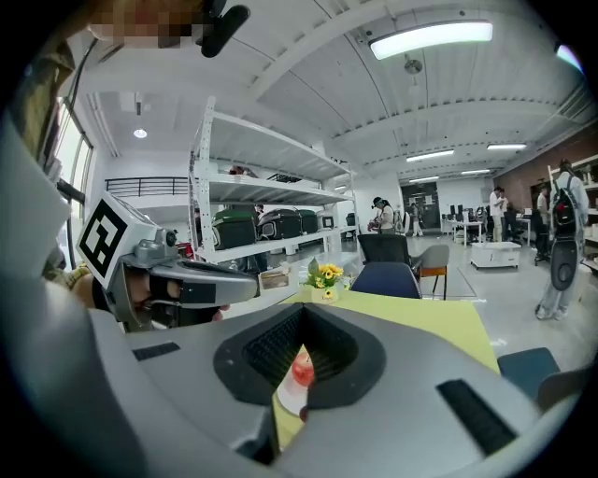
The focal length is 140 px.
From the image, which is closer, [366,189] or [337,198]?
[337,198]

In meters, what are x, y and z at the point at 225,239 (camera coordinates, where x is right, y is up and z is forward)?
(-0.481, -0.022, 0.825)

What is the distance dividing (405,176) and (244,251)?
6.625 metres

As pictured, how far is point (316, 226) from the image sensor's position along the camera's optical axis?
5.022 ft

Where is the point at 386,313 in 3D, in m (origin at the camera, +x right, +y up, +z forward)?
(0.327, -0.301, 0.463)

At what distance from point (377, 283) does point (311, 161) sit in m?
1.468

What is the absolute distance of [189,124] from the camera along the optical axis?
5.971 feet

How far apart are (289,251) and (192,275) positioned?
14.186 ft

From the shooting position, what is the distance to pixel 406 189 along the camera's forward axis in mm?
4934

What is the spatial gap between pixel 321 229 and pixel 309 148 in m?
0.891

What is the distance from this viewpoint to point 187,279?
9.8 centimetres

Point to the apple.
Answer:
[301,371]

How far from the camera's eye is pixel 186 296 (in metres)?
0.096

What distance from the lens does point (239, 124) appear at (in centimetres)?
76.7

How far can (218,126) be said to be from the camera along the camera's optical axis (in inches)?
28.99

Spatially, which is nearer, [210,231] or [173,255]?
[173,255]

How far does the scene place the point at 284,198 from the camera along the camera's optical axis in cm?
154.3

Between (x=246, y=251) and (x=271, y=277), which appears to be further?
(x=271, y=277)
